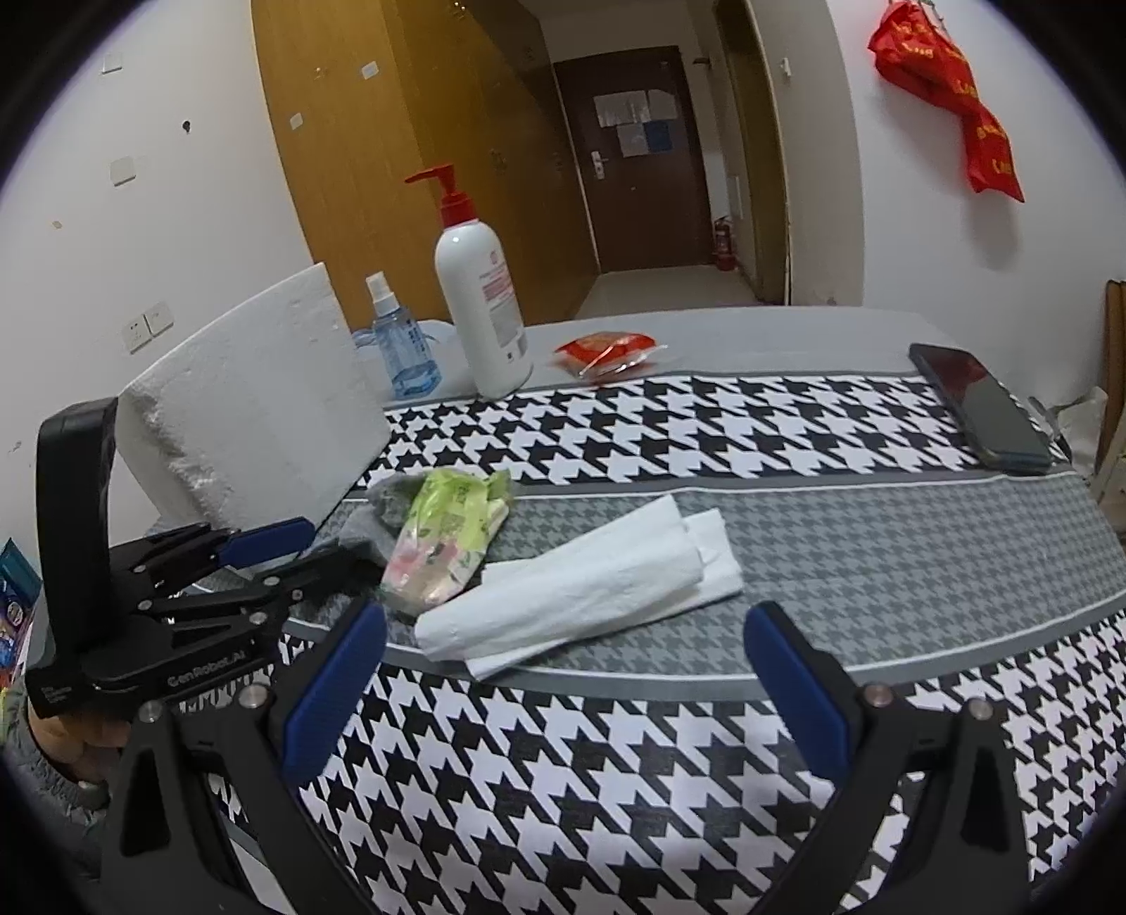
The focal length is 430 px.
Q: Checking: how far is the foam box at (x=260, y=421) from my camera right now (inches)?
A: 8.6
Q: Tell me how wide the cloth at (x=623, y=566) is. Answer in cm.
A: 3.6
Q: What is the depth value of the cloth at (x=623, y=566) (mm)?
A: 163
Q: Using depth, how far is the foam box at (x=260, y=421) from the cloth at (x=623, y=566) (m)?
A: 0.230
